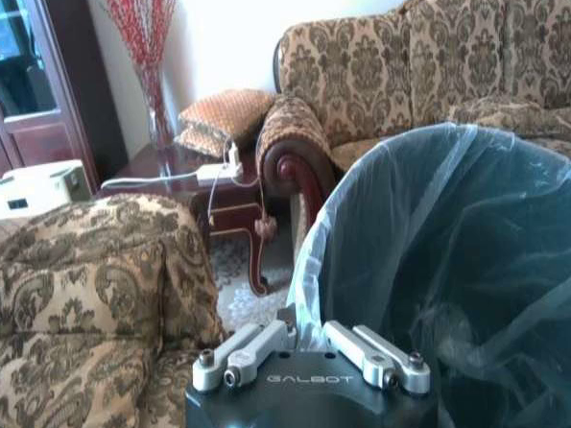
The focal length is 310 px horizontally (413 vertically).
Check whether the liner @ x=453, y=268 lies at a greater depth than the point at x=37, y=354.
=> Nope.
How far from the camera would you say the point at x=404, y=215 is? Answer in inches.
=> 10.7 inches.
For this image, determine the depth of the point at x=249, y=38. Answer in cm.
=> 200.6 centimetres.
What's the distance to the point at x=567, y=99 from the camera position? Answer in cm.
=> 177.1 centimetres.
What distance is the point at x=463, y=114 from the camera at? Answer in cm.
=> 159.2 centimetres.
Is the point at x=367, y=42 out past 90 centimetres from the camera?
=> Yep.
